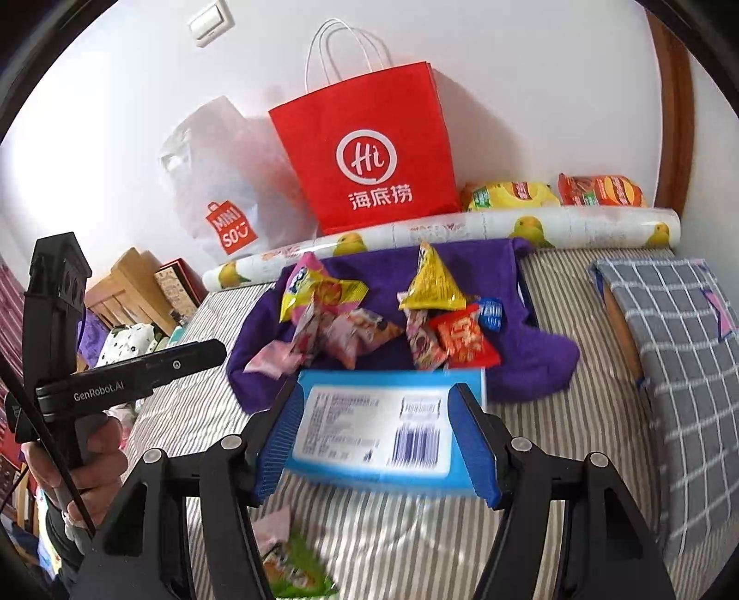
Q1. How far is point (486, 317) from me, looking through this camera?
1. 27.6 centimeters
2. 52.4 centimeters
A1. 1. 27.6 centimeters

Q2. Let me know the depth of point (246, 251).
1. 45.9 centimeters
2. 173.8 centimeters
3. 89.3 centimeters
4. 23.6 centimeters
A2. 1. 45.9 centimeters

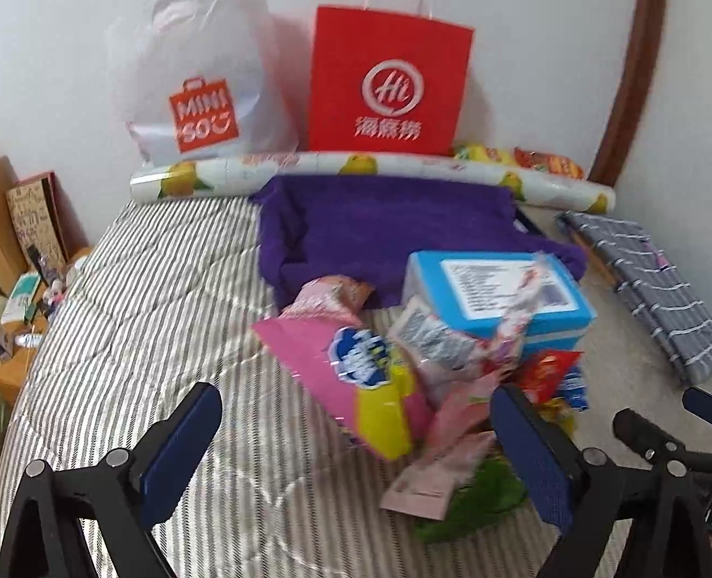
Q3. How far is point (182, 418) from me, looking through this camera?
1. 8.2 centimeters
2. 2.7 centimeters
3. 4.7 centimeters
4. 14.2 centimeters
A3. 1. 8.2 centimeters

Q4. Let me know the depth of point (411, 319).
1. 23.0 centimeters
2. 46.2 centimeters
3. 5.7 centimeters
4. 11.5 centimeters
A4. 1. 23.0 centimeters

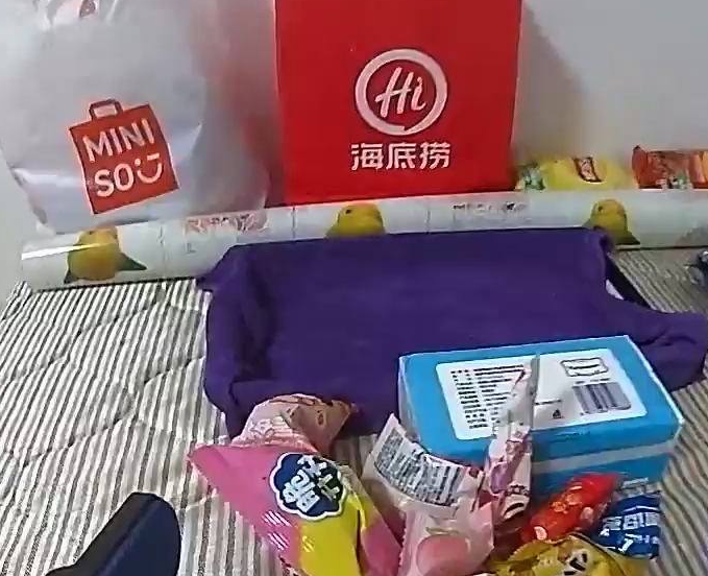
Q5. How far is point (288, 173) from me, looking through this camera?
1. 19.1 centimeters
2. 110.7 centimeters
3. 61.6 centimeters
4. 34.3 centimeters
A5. 3. 61.6 centimeters

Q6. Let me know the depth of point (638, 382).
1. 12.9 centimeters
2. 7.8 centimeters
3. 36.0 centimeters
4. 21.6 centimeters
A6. 3. 36.0 centimeters

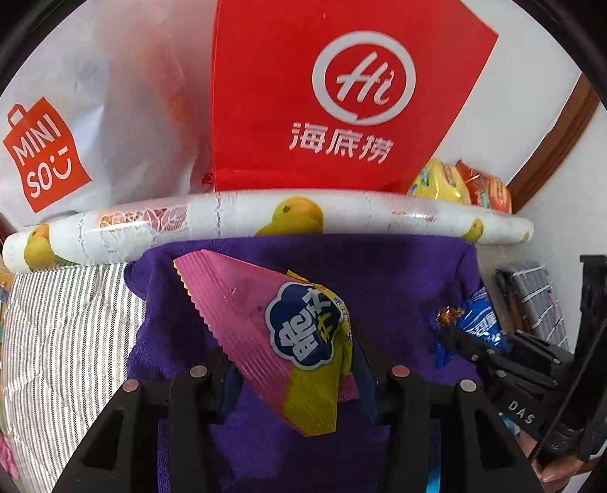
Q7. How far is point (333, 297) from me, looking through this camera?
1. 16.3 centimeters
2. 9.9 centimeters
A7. 2. 9.9 centimeters

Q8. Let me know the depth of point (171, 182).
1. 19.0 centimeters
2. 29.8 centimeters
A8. 1. 19.0 centimeters

